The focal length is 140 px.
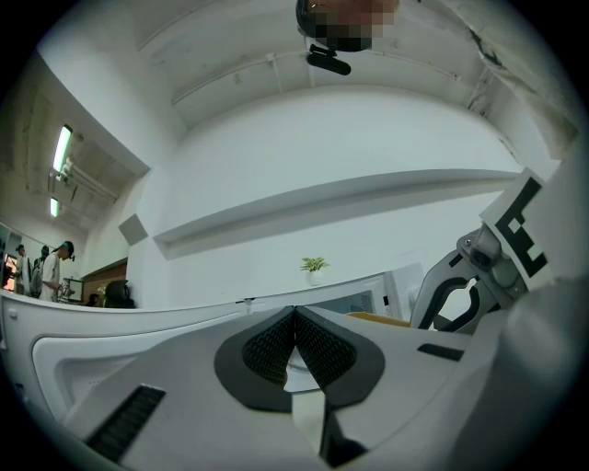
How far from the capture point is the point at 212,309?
182 mm

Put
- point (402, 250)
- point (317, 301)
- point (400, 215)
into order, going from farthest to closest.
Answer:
1. point (400, 215)
2. point (402, 250)
3. point (317, 301)

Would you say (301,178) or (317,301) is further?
(301,178)

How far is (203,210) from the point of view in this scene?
0.770 m

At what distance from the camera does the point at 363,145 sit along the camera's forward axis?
0.715 meters

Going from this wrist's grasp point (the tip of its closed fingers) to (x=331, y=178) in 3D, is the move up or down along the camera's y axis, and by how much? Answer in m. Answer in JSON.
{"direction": "up", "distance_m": 0.353}

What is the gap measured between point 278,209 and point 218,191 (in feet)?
1.312

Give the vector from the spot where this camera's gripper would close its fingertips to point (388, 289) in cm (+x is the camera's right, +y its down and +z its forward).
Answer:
(21.6, 7.3, 17.0)

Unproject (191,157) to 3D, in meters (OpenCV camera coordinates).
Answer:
(-0.968, -0.746, 1.044)

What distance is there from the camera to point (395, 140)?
2.279 ft

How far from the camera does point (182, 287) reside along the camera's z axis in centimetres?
81.0

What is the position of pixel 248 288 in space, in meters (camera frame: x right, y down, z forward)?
(-0.257, 0.296, 0.735)

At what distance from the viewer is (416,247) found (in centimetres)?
63.6

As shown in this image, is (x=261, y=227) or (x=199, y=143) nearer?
(x=261, y=227)

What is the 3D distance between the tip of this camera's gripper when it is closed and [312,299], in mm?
202

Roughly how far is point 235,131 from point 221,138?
146 millimetres

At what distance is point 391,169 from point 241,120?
1397mm

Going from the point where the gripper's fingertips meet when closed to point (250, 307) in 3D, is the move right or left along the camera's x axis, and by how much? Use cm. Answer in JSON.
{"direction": "left", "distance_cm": 10.5}

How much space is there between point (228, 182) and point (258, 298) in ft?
2.543

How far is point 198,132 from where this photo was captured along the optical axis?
125.3 centimetres

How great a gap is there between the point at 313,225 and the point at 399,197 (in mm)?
595

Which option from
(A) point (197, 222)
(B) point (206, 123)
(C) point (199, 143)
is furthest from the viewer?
(B) point (206, 123)

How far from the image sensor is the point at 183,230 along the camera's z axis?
0.838 meters

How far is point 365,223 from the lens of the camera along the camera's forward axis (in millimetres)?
735

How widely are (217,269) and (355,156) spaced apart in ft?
3.524

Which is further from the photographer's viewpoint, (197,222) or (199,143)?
(199,143)

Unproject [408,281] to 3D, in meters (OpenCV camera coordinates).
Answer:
(0.265, 0.107, 0.260)
